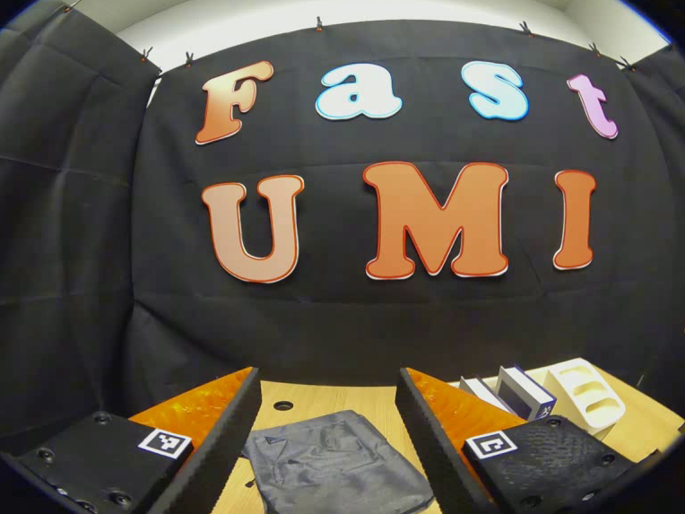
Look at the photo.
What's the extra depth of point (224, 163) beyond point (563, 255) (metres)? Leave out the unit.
0.131

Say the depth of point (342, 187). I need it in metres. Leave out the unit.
0.730

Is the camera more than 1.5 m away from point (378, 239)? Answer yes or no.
no

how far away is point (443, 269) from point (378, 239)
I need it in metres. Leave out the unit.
0.193

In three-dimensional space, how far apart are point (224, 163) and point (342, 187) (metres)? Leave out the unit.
0.380

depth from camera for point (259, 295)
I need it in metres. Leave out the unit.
0.807

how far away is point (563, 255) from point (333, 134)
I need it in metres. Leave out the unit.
0.768

